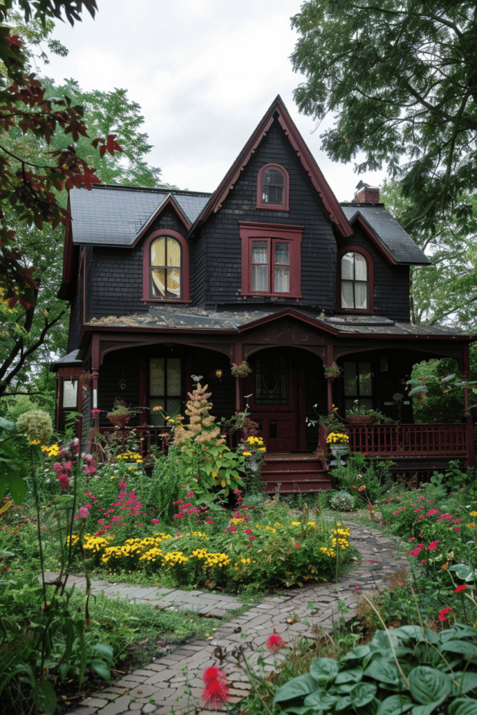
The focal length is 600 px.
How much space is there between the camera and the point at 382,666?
3.00m

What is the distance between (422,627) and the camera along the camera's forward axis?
3.22 meters

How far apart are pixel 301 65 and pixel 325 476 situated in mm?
10518

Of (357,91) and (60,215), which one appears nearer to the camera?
(60,215)

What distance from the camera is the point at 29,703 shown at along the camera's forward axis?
11.7 ft

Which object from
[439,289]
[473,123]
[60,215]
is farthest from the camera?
[439,289]

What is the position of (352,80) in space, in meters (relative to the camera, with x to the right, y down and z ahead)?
(2.85, -6.92, 14.94)

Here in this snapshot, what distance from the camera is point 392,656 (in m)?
3.08

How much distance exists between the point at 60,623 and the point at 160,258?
12.7 meters

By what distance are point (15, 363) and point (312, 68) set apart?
54.9 feet

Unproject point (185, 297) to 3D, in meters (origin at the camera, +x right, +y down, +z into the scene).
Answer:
(-1.38, -1.55, 15.48)

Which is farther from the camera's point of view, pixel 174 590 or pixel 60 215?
pixel 174 590

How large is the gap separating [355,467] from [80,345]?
7.21m

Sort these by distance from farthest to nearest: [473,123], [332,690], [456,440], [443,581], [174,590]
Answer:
[473,123], [456,440], [174,590], [443,581], [332,690]

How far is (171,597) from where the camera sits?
229 inches

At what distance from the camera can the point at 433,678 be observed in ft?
9.14

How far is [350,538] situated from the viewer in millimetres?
8320

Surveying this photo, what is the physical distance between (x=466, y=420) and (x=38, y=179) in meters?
12.2

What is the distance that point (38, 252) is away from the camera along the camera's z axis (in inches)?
920

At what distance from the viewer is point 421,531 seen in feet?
22.1

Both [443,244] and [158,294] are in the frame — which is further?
[443,244]

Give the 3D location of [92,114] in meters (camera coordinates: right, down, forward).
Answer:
(-6.91, -11.52, 28.28)

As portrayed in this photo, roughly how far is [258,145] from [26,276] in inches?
502
